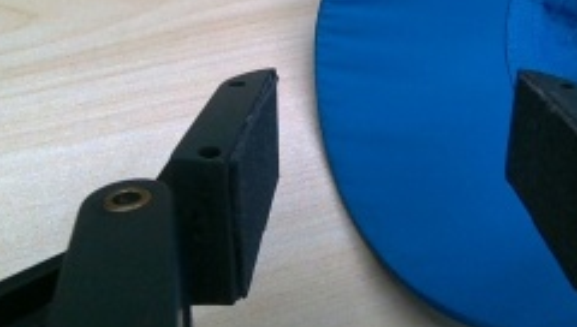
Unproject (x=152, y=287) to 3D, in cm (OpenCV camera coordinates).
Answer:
(-1.4, 1.3, 6.1)

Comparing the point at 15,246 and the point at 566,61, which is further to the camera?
the point at 566,61

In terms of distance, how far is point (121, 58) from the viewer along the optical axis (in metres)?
0.172

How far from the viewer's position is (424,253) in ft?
0.466

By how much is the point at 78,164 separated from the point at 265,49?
0.067 metres

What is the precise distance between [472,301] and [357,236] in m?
0.036

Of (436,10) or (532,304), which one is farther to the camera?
(436,10)

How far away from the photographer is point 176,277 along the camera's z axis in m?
0.062

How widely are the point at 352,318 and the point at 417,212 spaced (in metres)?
0.034

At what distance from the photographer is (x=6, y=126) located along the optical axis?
0.160m

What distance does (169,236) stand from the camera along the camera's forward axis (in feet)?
0.225

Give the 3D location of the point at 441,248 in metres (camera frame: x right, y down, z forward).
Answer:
(0.042, 0.024, 0.143)

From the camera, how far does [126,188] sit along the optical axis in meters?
0.079

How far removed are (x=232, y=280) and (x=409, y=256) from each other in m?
0.071

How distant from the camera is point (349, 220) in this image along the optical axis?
0.153m

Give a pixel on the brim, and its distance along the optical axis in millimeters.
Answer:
(417, 66), 166 millimeters

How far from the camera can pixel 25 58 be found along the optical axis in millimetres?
170

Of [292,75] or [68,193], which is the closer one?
[68,193]
